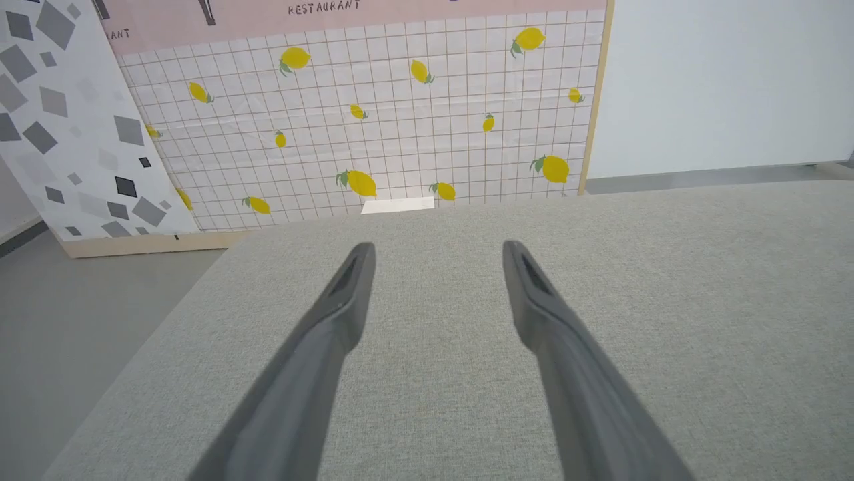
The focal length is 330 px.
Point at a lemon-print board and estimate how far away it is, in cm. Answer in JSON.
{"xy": [321, 111], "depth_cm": 89.2}
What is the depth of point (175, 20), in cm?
77.2
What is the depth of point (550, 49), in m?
0.815
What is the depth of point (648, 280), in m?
0.316
